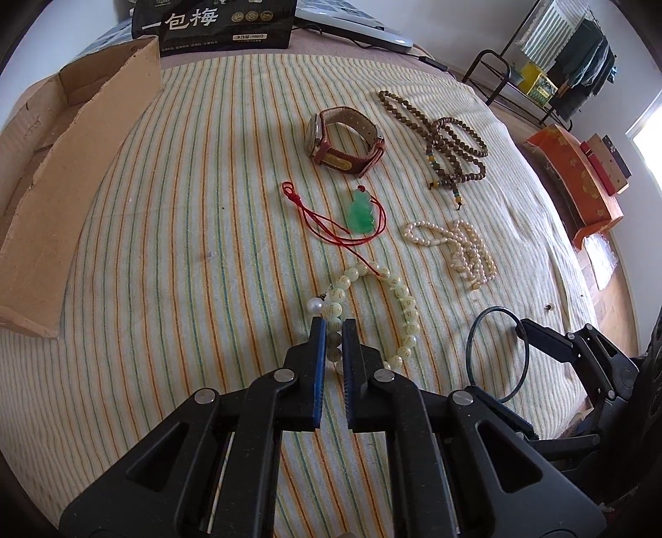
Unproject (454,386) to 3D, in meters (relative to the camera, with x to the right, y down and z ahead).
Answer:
(0.075, 0.076, 0.129)

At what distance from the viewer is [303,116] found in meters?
0.188

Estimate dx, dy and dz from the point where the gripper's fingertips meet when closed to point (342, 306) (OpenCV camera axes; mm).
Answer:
(6, -11, 3)

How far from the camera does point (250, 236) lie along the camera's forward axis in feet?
0.442

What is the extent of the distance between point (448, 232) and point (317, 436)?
158mm

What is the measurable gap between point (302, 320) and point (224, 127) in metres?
0.153

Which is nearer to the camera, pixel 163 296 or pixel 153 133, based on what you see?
pixel 163 296

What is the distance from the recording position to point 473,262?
0.171 m

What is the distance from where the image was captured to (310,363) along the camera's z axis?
85mm

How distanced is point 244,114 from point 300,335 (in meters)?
0.174

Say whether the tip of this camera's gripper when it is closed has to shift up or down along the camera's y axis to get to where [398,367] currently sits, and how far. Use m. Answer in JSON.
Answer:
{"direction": "down", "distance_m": 0.022}

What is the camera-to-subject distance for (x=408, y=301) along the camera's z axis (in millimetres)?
140

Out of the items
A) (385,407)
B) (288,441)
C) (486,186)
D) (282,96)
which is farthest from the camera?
(486,186)

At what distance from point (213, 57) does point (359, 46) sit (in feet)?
0.811

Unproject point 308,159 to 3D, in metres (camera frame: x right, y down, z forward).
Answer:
(-0.017, -0.071, 0.169)

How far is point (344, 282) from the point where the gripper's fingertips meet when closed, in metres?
0.025

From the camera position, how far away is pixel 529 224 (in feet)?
0.718

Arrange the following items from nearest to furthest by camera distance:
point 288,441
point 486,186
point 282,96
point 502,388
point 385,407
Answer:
point 385,407 → point 288,441 → point 502,388 → point 282,96 → point 486,186

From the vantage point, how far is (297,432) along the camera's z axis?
102 millimetres

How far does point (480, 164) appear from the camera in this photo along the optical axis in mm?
217

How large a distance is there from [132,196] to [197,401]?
0.137 m

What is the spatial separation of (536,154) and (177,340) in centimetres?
182.5

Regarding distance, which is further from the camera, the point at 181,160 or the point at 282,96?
the point at 282,96

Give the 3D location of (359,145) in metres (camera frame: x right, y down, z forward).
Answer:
(0.022, -0.093, 0.188)

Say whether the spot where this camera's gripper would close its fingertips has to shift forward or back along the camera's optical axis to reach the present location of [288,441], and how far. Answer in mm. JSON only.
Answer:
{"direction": "back", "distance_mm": 32}

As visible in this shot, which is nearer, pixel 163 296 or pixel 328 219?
pixel 163 296

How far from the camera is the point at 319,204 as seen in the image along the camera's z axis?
6.09 inches
